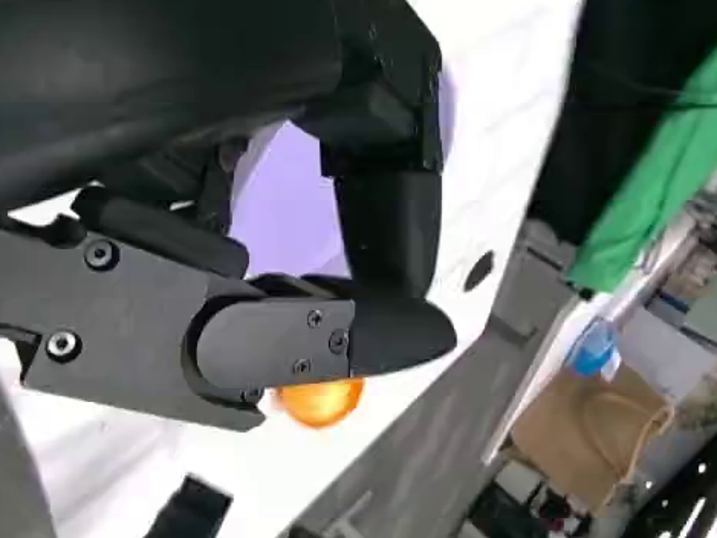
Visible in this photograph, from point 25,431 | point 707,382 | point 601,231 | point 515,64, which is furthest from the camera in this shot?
point 707,382

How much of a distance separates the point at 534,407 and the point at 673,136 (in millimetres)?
741

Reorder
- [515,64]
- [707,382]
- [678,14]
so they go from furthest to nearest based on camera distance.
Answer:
[707,382] → [678,14] → [515,64]

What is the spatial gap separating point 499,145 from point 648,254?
761 millimetres

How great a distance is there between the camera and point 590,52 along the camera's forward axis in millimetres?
744

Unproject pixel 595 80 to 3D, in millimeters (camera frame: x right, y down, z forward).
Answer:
(301, -241, 758)

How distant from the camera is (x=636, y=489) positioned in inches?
212.76

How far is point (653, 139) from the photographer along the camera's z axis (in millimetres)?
754

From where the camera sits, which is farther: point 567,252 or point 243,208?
point 567,252

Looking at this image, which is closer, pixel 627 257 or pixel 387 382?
pixel 387 382

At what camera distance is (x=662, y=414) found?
1.259 m

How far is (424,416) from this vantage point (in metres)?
3.059

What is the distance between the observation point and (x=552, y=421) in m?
1.292

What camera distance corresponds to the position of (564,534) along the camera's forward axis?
534.1 centimetres

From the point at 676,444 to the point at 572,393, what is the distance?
498.1cm

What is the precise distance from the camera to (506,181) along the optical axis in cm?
62.0

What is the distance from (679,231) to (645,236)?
69.7 cm

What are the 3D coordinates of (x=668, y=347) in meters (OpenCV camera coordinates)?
(2.926, 0.745, 5.705)

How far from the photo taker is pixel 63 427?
0.314 metres

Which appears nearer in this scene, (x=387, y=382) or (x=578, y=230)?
(x=387, y=382)

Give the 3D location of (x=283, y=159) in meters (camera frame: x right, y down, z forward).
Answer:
(-0.040, -0.059, 0.323)

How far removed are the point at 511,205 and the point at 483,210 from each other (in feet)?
0.238

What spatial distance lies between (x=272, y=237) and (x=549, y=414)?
43.17 inches
